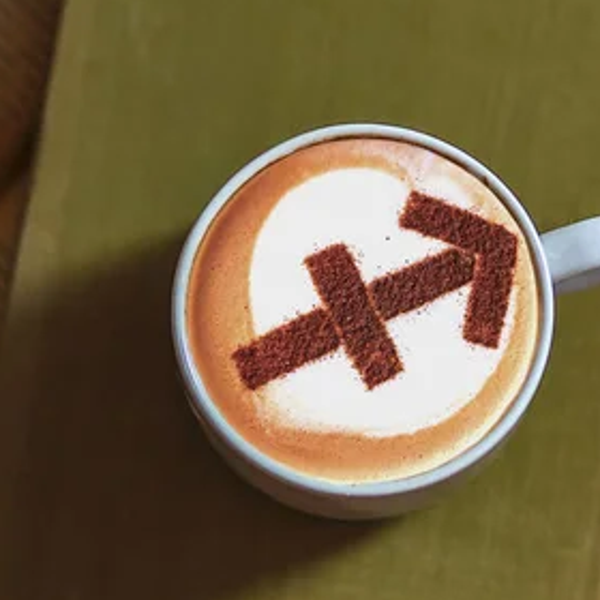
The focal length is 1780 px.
the cup rim near (358, 487) measured width ... 7.9cm
the cup handle near (594, 251) to the cup rim near (358, 487) straight line ... 7.2cm
